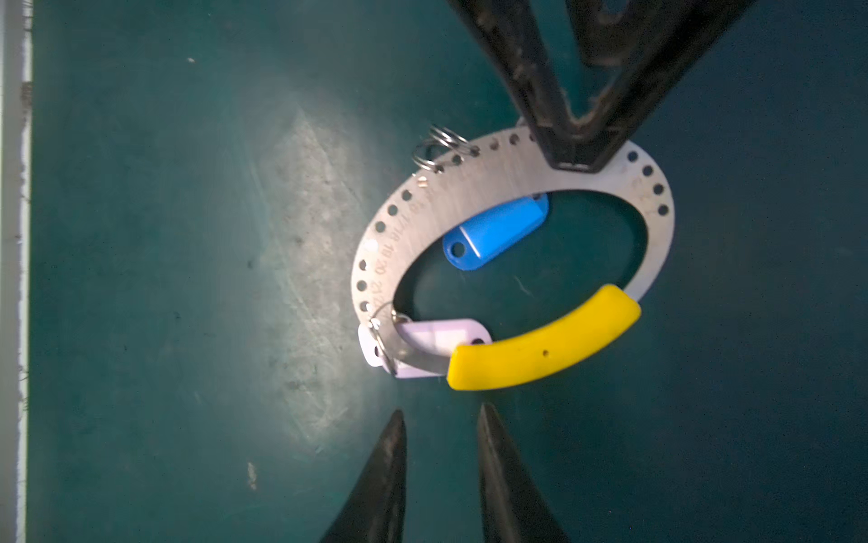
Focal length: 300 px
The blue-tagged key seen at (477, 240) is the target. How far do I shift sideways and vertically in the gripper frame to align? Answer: 0.017 metres to the right, then 0.037 metres up
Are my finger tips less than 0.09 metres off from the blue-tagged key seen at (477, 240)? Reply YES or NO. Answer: YES
